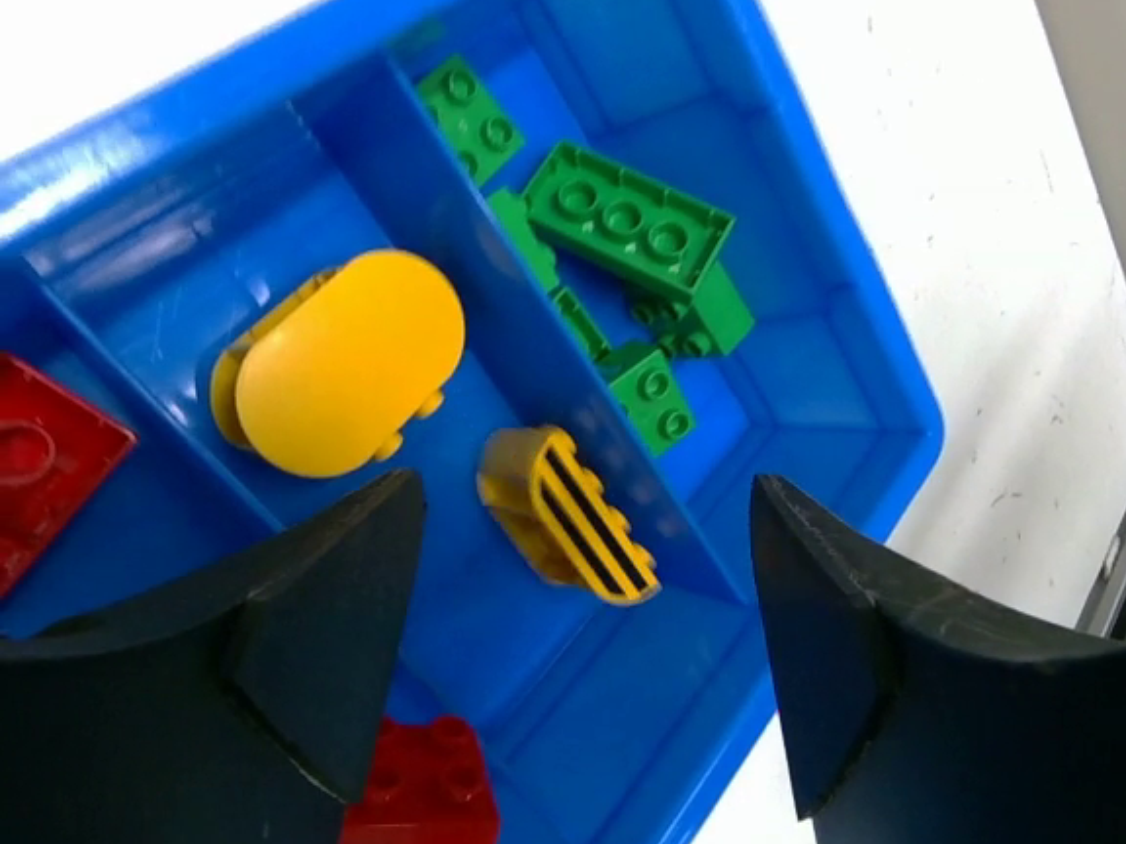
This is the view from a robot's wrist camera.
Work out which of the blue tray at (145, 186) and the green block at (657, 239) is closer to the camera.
the blue tray

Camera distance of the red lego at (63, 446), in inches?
6.3 in

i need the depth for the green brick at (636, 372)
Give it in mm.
238 mm

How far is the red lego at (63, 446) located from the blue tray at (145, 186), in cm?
7.0 cm

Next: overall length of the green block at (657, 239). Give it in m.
0.063 m

